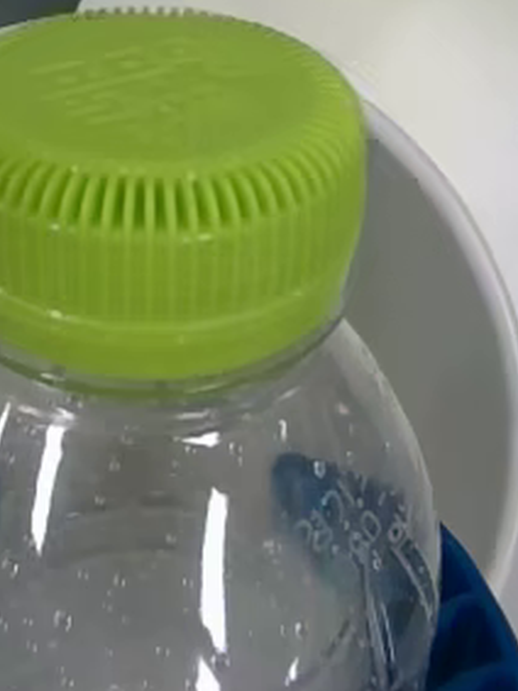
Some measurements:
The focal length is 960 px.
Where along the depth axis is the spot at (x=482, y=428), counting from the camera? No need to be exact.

26 centimeters

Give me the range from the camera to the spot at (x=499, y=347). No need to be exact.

25 centimeters

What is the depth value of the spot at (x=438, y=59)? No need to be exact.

46 centimeters

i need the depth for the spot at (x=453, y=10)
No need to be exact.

46 centimeters

